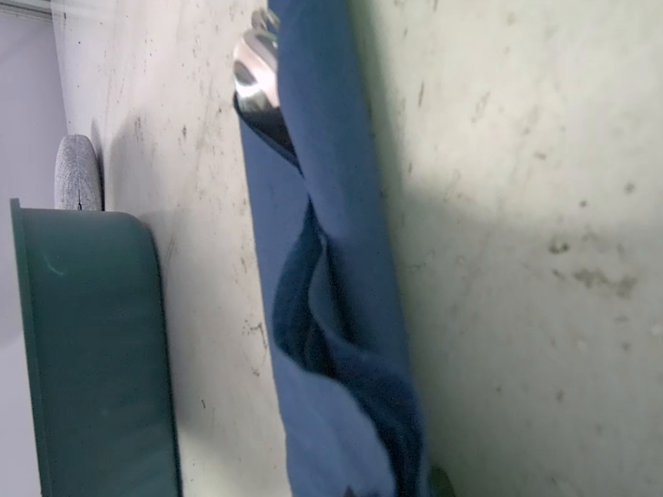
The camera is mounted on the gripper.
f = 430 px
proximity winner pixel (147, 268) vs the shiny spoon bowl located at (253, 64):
The shiny spoon bowl located at (253, 64)
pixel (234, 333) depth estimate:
18.9 cm
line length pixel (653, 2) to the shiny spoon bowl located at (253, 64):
9.3 cm
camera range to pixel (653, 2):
5.1 cm
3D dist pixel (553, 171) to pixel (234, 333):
15.3 cm
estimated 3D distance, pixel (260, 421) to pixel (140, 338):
12.7 cm
